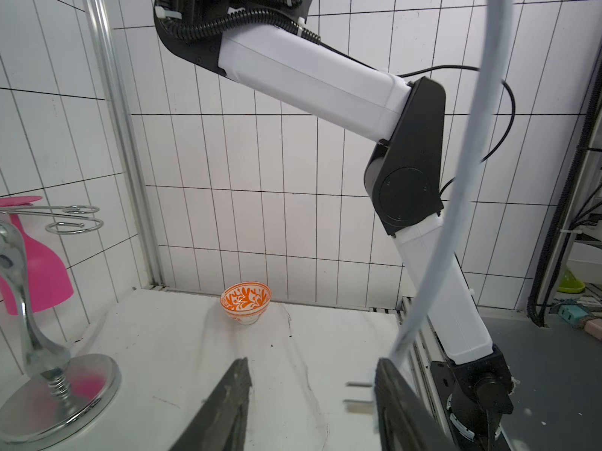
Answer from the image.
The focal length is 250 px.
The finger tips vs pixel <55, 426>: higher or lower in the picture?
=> higher
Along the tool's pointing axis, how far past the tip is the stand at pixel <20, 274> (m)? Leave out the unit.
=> 0.210
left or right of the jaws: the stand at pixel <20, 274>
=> left
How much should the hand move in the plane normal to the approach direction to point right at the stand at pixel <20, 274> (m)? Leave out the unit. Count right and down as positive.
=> -0.377, 0.115
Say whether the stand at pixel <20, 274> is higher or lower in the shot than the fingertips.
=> higher
